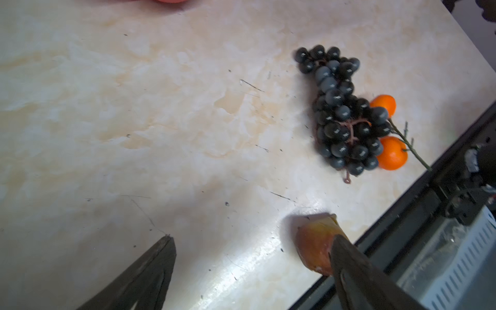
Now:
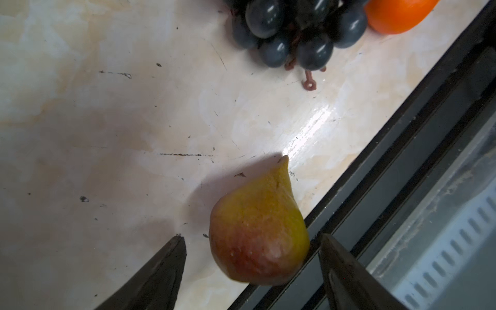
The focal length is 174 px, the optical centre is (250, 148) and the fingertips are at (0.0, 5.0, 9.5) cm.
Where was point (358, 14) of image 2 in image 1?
[375, 160]
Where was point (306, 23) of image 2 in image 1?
[356, 157]
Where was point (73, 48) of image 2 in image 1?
[248, 132]
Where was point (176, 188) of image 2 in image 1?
[273, 214]
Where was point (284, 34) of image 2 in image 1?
[343, 157]
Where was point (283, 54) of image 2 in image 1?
[341, 164]
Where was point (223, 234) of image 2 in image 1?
[316, 238]
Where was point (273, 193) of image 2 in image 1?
[336, 226]
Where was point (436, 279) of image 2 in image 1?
out of view
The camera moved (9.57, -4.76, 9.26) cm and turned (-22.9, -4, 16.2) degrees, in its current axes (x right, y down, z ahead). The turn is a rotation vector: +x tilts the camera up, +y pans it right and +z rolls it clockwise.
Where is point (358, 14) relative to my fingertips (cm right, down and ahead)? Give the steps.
In image 1: (375, 160)
Lens distortion: small
With the camera's turn undone = (375, 160) rotated by (22.9, 4, -16.2) degrees = (396, 43)
Shift in x = 396 - 358 = 38 px
Pixels from centre = 396 - 250 = 146 px
Depth = (focal length · move right - pixels from centre · move ahead) / shift = (174 · 9.57 - 146 · 9.26) / 38 = (1665.18 - 1351.96) / 38 = 313.22 / 38 = 8.2 cm
Right of the camera ≈ 5.2 cm
Down from the camera ≈ -5.9 cm
Offset = (right, down, depth) - fingertips = (5.2, -5.9, 8.2) - (0.0, 5.0, 9.5) = (5.2, -10.9, -1.3) cm
Between the fingers? no
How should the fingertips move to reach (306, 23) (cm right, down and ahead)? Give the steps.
In image 1: (356, 157)
Lens distortion: small
With the camera's turn undone = (356, 157) rotated by (22.9, 4, -16.2) degrees = (373, 46)
Shift in x = 373 - 306 = 67 px
Pixels from centre = 373 - 250 = 123 px
Depth = (focal length · move right - pixels from centre · move ahead) / shift = (174 · 9.57 - 123 · 9.26) / 67 = (1665.18 - 1138.98) / 67 = 526.2 / 67 = 7.9 cm
Right of the camera ≈ 2.6 cm
Down from the camera ≈ -5.4 cm
Offset = (right, down, depth) - fingertips = (2.6, -5.4, 7.9) - (0.0, 5.0, 9.5) = (2.6, -10.4, -1.6) cm
Between the fingers? no
